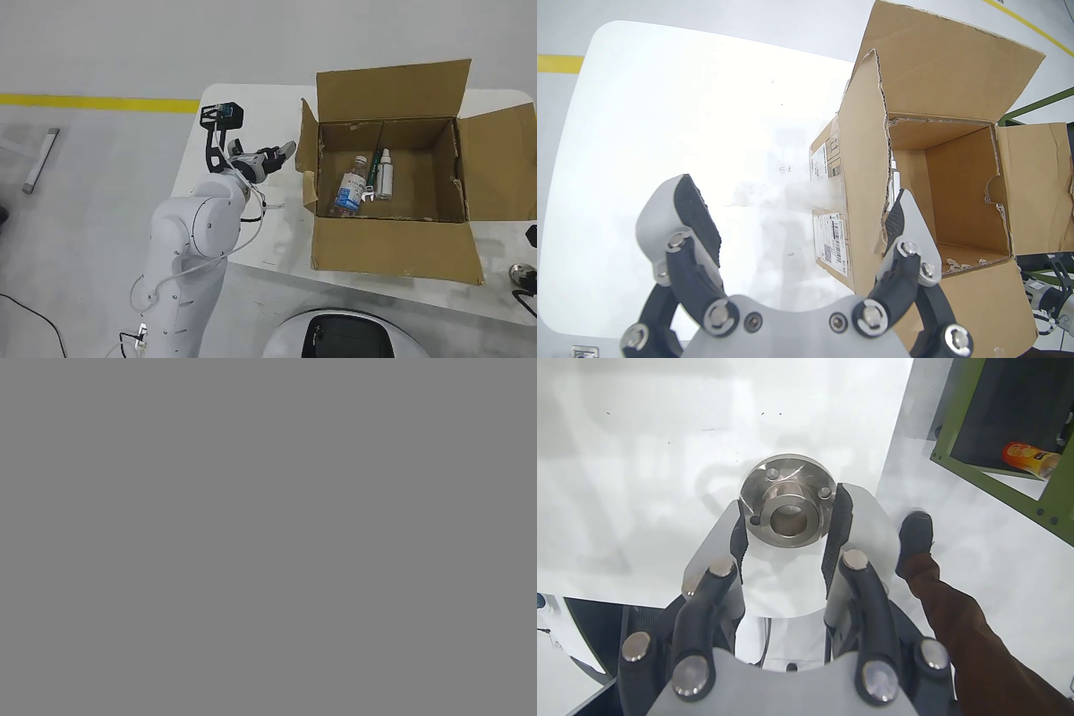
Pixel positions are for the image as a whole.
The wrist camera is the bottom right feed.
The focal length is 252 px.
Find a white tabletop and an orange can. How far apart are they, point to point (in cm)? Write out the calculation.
White tabletop: pixel (625, 396), depth: about 12.2 cm
Orange can: pixel (1030, 459), depth: about 57.5 cm
Difference across the image: about 67.0 cm
Depth difference = 57.5 - 12.2 = 45.3 cm
Distance = sqrt(difference across the image^2 + depth difference^2) = sqrt(67.0^2 + 45.3^2) = 80.9 cm
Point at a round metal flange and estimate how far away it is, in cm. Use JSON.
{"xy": [784, 479], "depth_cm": 12.9}
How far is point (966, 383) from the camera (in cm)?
55.4
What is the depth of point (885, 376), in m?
0.116
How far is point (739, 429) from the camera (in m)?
0.128
